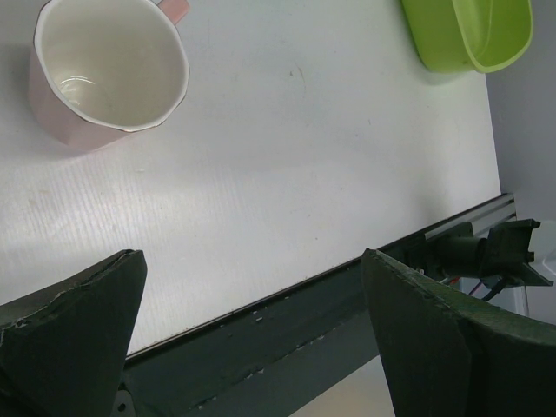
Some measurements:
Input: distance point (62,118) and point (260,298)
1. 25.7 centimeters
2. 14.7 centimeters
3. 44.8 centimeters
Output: 1
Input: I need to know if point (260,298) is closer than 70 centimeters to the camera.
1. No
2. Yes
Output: 2
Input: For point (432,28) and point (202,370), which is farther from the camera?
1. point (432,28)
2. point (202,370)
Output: 1
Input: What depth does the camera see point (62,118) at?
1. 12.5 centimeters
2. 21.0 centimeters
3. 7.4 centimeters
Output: 2
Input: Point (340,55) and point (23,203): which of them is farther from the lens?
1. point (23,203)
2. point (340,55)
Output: 2
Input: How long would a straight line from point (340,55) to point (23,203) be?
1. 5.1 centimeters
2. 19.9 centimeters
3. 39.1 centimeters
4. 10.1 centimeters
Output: 3
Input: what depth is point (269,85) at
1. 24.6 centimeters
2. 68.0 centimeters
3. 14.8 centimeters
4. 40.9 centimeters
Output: 4
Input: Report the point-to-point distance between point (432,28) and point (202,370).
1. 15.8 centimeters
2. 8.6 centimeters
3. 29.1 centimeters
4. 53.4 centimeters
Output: 4
